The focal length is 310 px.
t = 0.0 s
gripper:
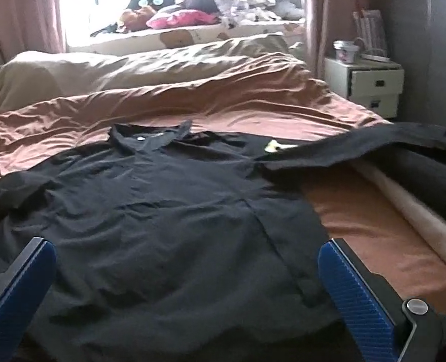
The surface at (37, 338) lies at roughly 22.6cm from the camera.
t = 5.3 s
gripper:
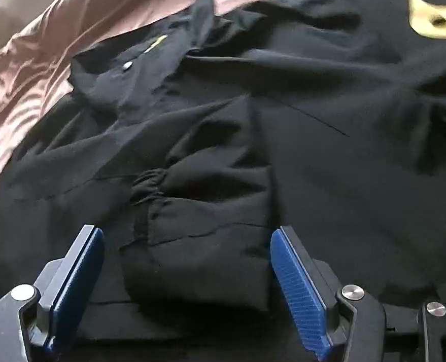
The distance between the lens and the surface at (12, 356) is 4.9cm.
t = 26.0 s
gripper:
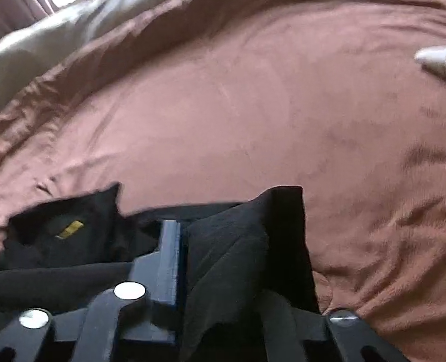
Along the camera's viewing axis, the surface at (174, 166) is 45.8cm out.
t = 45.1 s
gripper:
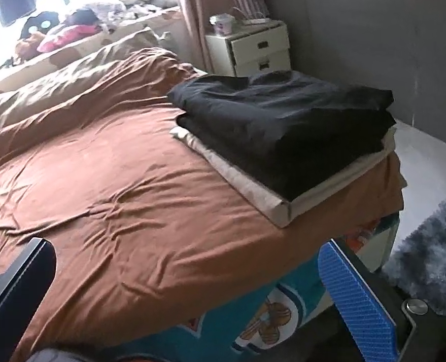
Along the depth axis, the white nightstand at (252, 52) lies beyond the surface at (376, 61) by 28.0cm.
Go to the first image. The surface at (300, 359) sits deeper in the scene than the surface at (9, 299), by 15.1cm.
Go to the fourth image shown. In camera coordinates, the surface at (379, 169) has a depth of 54.1cm.
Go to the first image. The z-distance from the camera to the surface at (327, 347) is 22.8cm.
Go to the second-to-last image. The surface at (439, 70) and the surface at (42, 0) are 161.5cm apart.
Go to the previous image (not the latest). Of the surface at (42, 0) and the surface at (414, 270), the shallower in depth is the surface at (414, 270).
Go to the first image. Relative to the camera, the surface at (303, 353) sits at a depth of 22.6cm.
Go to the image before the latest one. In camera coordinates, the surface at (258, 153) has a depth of 41.6cm.
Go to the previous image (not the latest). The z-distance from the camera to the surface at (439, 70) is 35.9cm.
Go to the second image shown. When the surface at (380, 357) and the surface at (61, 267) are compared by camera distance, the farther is the surface at (61, 267).
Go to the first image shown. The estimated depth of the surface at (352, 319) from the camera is 9.1cm.
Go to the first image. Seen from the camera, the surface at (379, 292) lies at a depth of 8.2cm.
